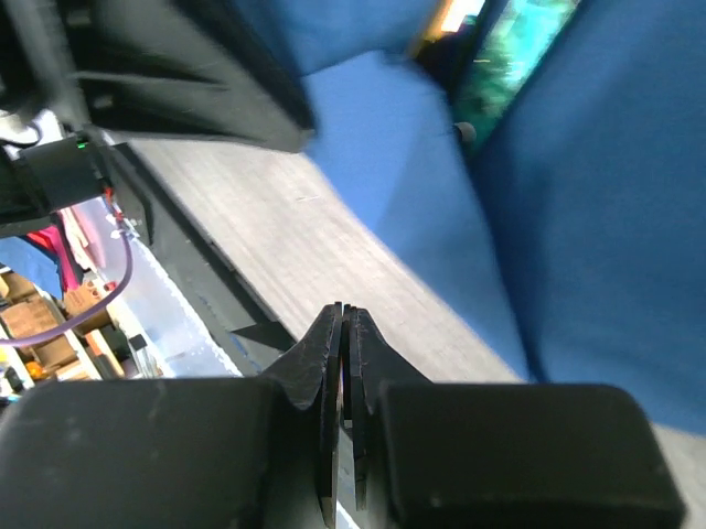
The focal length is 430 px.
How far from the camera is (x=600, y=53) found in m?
0.095

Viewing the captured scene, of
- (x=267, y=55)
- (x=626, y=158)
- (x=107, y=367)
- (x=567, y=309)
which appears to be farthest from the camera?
(x=107, y=367)

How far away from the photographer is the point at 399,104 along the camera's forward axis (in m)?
0.126

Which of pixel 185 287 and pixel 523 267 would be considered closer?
pixel 523 267

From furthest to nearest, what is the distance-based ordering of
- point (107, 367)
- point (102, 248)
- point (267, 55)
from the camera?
point (107, 367) > point (102, 248) > point (267, 55)

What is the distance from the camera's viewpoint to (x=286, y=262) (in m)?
0.256

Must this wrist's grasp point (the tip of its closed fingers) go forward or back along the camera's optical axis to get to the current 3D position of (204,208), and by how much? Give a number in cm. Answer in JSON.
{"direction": "forward", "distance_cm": 16.2}

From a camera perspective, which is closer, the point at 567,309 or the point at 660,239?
the point at 660,239

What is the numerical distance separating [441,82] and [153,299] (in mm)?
544

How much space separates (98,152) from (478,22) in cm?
42.3

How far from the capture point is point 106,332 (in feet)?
12.076

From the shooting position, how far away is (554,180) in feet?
0.380

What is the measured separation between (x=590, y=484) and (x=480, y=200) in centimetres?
11.4

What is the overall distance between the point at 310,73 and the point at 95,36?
2.84 inches

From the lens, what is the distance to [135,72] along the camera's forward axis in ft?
0.475

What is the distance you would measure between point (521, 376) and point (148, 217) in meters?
0.369

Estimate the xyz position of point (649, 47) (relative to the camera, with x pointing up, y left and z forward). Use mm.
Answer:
(45, -61, 89)

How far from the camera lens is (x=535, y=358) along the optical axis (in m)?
0.148

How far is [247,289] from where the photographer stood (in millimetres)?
334

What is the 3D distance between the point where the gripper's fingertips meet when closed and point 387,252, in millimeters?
44

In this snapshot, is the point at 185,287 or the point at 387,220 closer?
the point at 387,220

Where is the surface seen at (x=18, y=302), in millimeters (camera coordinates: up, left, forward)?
(-294, 2567, 3259)

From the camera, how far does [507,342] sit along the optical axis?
0.149 m

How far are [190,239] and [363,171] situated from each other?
0.834 ft

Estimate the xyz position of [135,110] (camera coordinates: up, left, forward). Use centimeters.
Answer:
(5.8, 8.3, 16.1)

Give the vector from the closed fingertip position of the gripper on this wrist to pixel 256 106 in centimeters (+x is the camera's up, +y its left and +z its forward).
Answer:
(7.6, 3.3, 0.9)

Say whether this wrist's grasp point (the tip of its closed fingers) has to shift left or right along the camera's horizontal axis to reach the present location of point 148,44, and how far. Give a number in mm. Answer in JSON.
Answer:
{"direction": "left", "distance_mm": 66}
